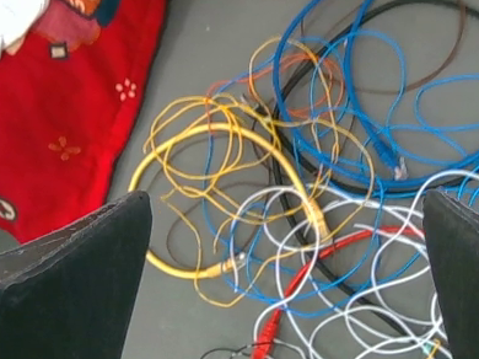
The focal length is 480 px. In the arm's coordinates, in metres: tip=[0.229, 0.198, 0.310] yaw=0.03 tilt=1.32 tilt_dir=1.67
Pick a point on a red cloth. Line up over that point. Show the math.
Red cloth: pixel (16, 138)
Spot straight below the gripper: (384, 300)
Error right in the image: about -0.346 m
Error up in the image: about 0.156 m
Image right, in the arm's axes = (cos(yaw), sin(yaw)) = (cos(0.03), sin(0.03)) = (1.000, 0.030)
Image up, in the arm's axes = (-sin(yaw), cos(yaw)) = (-0.030, 1.000)
Move = error right * image right + error up * image up = -0.346 * (1.000, 0.030) + 0.156 * (-0.030, 1.000) = (-0.351, 0.146) m
Goal = tip + move = (0.229, 0.198) + (-0.351, 0.146) = (-0.122, 0.344) m
Length of the move = sqrt((-0.351)^2 + 0.146^2) = 0.380 m
Lined up already (within 0.02 m)? 0.380 >= 0.02, so no
